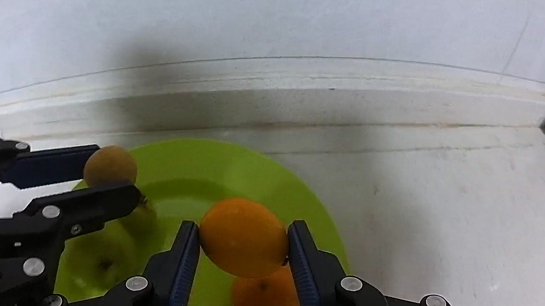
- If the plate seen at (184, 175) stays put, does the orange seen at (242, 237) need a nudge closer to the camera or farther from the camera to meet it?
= farther
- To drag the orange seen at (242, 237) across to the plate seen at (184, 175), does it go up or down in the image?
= up
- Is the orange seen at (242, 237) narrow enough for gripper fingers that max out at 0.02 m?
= No
